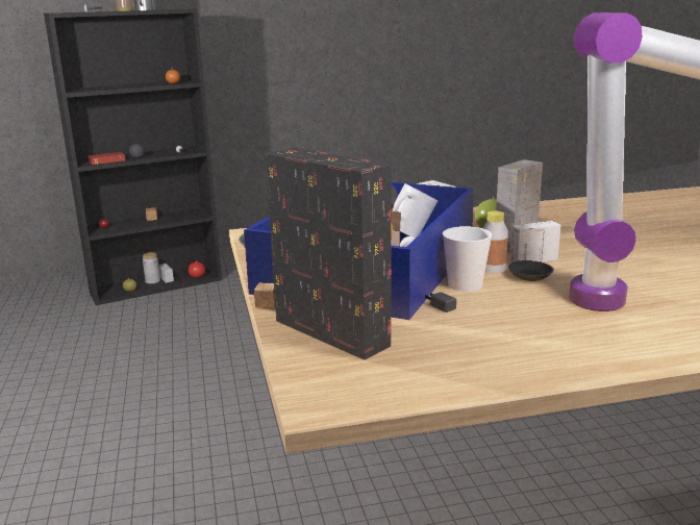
Is the bowl seen at (530, 270) less than 2 ft from the camera? Return a boolean.
false

I'd like to know the distance between the point at (409, 502) and the box seen at (535, 242). (in feet) Just the number.
3.0

Please compare the box seen at (535, 242) and the charger seen at (442, 301) and say which is nearer to the camera.
charger

Depth of the mug seen at (414, 209) from the viewer? (in feet) Just the number.
4.5

More than 3 ft between the camera and the point at (409, 502)? Return a boolean.
true

Ranking the point at (498, 234) and the point at (552, 209) by distance from the camera, which comes out farther?
point at (552, 209)

